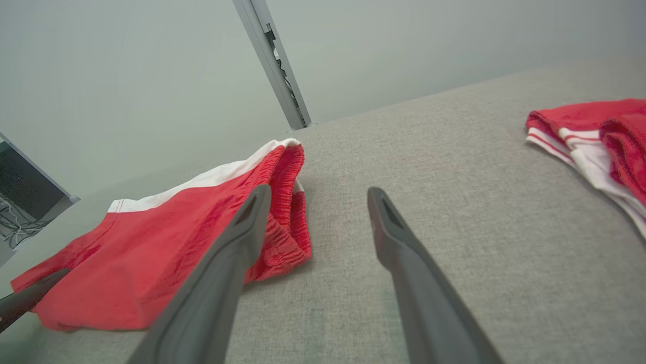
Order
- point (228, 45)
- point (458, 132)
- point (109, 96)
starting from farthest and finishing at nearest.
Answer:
point (109, 96) > point (228, 45) > point (458, 132)

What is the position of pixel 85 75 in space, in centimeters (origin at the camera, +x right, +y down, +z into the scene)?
(-63.2, -27.9, 64.4)

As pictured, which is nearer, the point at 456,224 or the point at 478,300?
the point at 478,300

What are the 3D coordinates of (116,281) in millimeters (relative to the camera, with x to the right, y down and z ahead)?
(-180, 91, 214)

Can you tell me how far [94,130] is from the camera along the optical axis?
0.74 meters

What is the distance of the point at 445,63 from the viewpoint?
22.03 inches

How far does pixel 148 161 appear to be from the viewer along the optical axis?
2.635 ft

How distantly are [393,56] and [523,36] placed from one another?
10.63 inches

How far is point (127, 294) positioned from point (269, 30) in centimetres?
57.6

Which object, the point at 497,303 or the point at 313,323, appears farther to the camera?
the point at 313,323

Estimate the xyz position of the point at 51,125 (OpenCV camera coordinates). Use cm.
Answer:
(-83.8, -16.6, 73.9)

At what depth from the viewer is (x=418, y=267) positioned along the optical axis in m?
0.07

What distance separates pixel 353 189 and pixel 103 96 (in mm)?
818

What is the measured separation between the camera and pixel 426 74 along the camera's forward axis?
580 mm

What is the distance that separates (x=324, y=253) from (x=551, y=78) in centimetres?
33.8

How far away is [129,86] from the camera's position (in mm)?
658

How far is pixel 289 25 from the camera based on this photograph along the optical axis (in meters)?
0.55

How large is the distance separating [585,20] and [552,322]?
68.8 centimetres

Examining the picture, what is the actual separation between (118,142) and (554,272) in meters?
1.00

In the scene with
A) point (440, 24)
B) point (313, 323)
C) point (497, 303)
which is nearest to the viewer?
point (497, 303)

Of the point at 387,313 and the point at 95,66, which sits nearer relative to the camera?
the point at 387,313

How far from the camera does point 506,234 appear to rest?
0.15 metres

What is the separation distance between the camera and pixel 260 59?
60.6 cm
